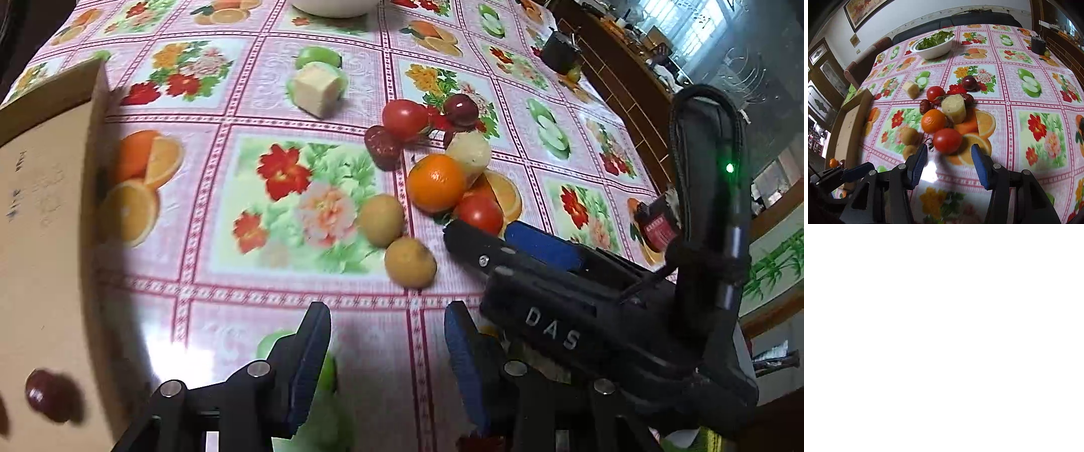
Q: Can you estimate how far the table @ (x=1032, y=110) is from point (x=1012, y=89)?
A: 5.4 cm.
Q: Depth comparison between the table @ (x=1032, y=110) and point (x=964, y=205): which is farther?
A: The table @ (x=1032, y=110).
Q: Under 5 cm from the camera, point (x=1010, y=199)? Return a boolean.
A: False
Q: What is the distance between point (x=893, y=108) and point (x=908, y=51), measured point to point?
A: 31.4 cm.
